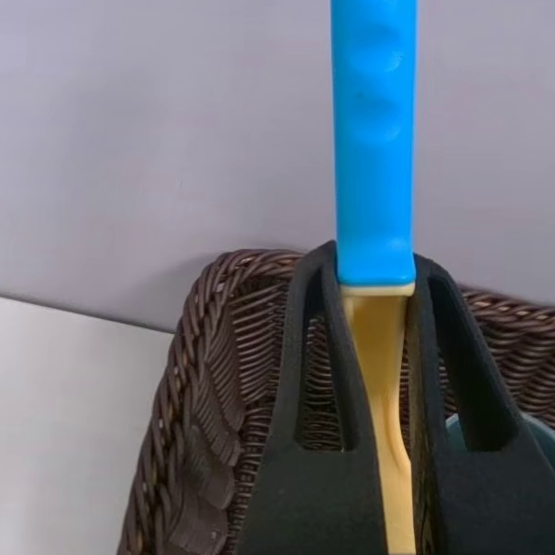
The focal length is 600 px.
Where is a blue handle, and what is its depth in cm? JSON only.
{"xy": [376, 65], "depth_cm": 9.6}
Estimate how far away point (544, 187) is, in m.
0.242
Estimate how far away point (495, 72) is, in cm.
20.4
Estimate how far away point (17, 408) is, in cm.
32.8
